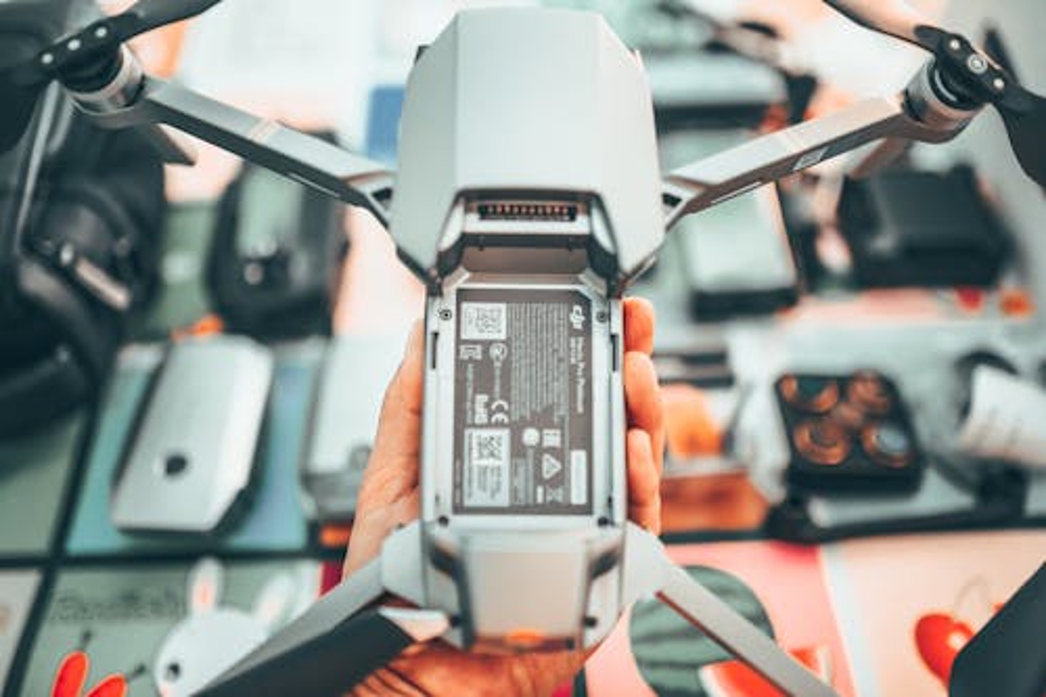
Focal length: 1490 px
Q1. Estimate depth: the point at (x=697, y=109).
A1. 70.1 cm

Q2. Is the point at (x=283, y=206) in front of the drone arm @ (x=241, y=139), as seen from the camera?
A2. no

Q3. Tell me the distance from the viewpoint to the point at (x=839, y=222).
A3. 69.1 cm

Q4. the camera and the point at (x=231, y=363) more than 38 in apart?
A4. no

